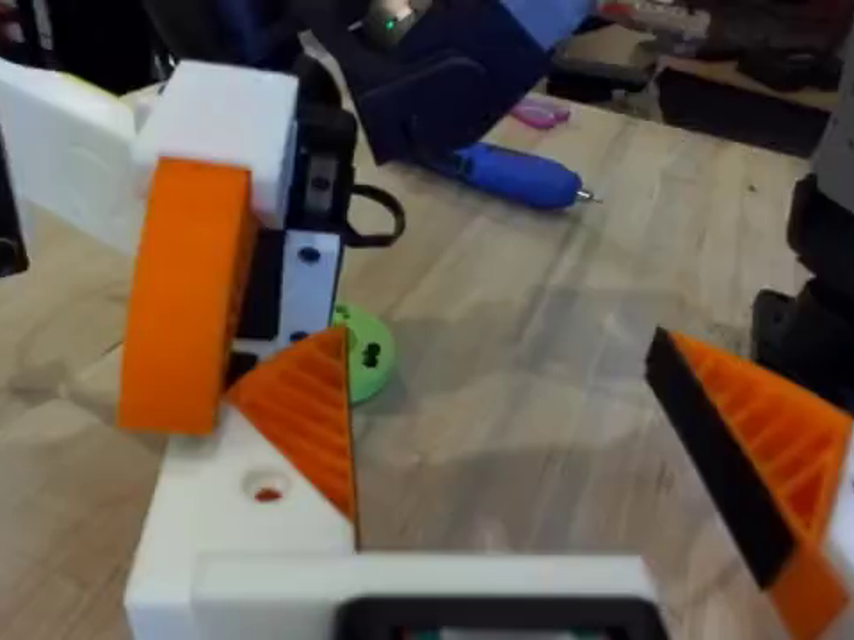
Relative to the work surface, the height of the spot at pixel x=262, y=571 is 21.6 cm.
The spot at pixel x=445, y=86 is 20.0 cm above the work surface.
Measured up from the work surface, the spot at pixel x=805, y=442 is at 21.6 cm.
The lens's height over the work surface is 28.5 cm.
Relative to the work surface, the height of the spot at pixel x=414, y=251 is 0.0 cm.
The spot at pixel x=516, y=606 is 22.3 cm above the work surface.
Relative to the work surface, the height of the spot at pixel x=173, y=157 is 22.4 cm.
